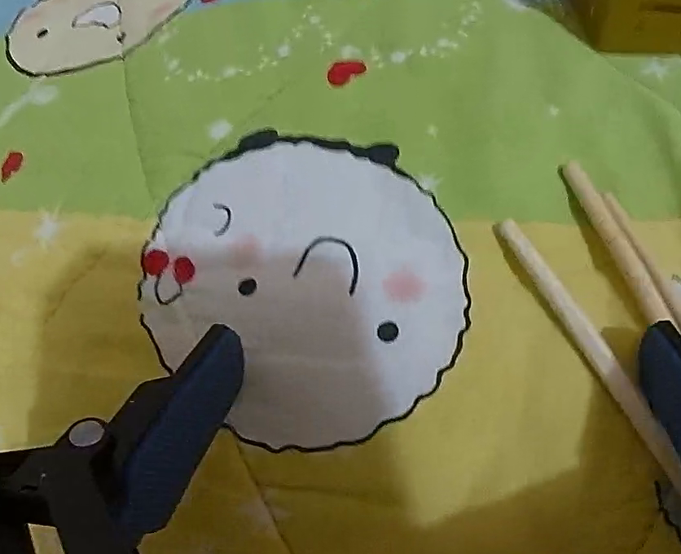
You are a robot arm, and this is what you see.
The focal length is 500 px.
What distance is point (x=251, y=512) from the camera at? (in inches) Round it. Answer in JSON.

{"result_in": 4}

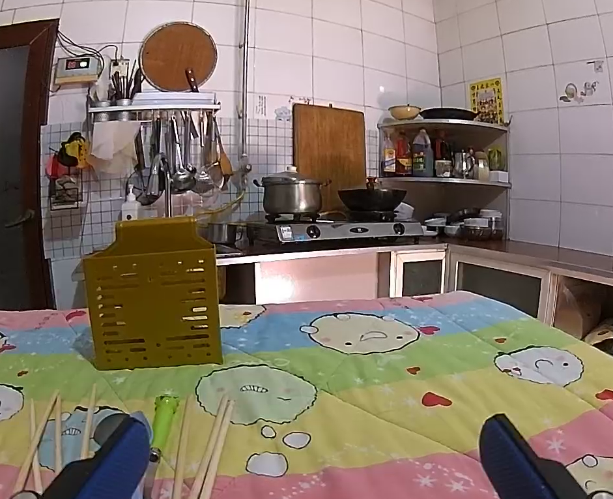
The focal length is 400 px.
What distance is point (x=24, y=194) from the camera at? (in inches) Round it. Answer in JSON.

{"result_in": 57}

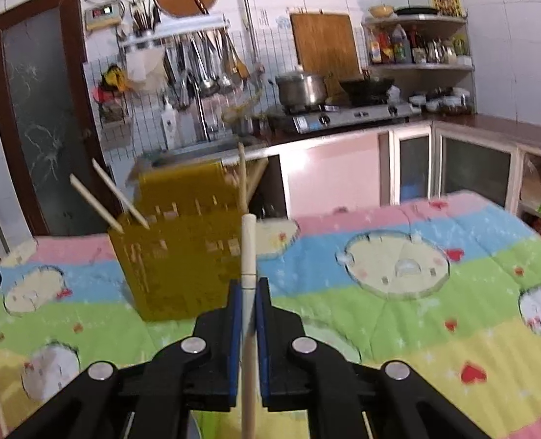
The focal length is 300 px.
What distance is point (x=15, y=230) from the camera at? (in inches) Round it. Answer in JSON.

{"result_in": 55}

